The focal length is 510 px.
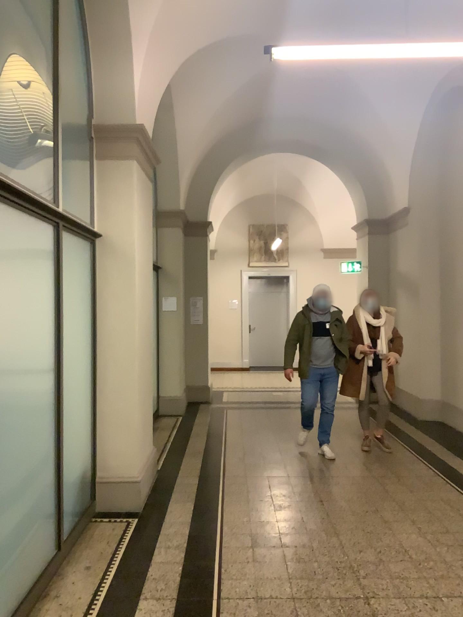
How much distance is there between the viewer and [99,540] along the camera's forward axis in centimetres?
349

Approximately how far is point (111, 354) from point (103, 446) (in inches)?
28.9

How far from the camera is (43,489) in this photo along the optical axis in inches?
115

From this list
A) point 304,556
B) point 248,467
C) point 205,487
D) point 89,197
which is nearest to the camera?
point 304,556

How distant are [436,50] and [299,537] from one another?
3.12m

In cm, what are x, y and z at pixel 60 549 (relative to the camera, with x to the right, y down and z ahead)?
(-110, 160, 331)

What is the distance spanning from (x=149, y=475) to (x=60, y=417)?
1.56 meters

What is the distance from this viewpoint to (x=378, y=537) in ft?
11.5

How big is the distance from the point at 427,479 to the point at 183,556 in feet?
8.20

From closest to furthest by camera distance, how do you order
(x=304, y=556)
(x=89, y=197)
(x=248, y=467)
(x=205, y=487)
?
(x=304, y=556) < (x=89, y=197) < (x=205, y=487) < (x=248, y=467)

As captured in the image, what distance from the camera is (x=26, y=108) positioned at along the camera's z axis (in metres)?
2.70

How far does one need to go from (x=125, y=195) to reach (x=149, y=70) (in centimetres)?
133

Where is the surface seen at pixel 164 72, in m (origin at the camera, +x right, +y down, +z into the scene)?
(-0.62, -2.14, 4.78)

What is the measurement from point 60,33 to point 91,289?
1.83m

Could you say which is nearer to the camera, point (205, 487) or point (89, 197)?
point (89, 197)

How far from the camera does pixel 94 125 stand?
4.08 m

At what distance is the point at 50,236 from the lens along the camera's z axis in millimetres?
2996

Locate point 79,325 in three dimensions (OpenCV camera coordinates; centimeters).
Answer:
(-115, 18, 390)

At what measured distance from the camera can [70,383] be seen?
363 centimetres

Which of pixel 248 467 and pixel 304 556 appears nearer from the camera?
pixel 304 556

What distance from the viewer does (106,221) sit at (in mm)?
4117

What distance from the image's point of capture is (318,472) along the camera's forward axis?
4832mm
